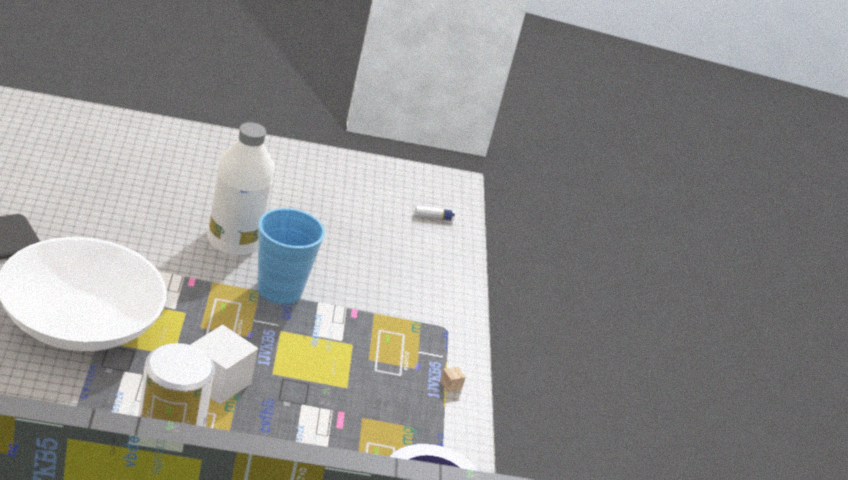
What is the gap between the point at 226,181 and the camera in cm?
178.1

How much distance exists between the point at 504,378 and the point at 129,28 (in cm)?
143.3

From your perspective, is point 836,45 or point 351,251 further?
point 836,45

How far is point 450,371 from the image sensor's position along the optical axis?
1713 mm

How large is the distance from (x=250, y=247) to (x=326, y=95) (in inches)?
78.53

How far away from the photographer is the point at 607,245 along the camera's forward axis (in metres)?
3.523

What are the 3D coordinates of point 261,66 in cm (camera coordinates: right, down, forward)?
(-40.1, -42.8, 384.4)

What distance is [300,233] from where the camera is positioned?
70.30 inches

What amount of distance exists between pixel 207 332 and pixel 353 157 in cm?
43.1

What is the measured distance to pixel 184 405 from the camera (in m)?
1.464

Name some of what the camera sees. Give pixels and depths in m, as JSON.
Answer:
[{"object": "cube", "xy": [452, 379], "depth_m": 1.702}, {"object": "battery", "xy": [434, 213], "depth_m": 1.970}]

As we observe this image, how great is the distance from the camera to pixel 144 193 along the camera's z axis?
6.214ft

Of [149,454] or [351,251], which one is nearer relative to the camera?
[149,454]

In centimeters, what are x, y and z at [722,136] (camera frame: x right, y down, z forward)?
(77.5, -26.9, 404.8)

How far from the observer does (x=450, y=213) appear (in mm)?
1975

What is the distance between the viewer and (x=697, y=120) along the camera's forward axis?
4.090m

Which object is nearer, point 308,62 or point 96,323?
point 96,323

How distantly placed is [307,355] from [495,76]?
1964 millimetres
